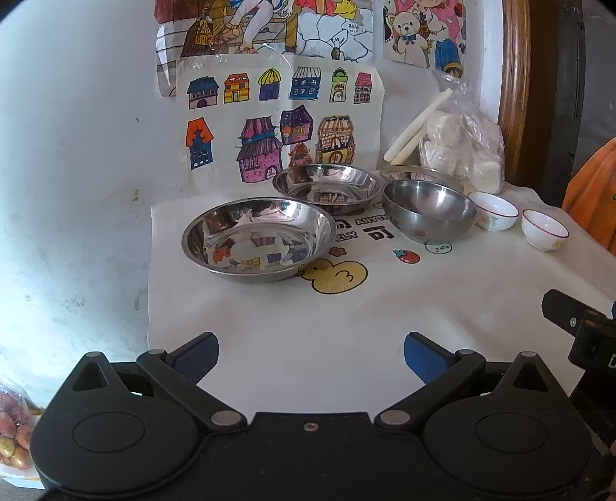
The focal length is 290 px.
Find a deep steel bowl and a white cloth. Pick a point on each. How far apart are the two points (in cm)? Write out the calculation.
Deep steel bowl: pixel (253, 241), depth ≈ 31.7 cm
White cloth: pixel (298, 348), depth ≈ 21.0 cm
Difference across the image ≈ 10.5 cm
Depth difference = 31.7 - 21.0 = 10.7 cm
Total distance = √(difference across the image² + depth difference²) = √(10.5² + 10.7²) = 15.0 cm
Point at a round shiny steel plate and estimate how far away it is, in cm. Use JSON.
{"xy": [338, 188], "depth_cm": 43.4}
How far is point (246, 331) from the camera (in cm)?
22.3
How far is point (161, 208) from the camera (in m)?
0.397
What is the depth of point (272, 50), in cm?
35.5
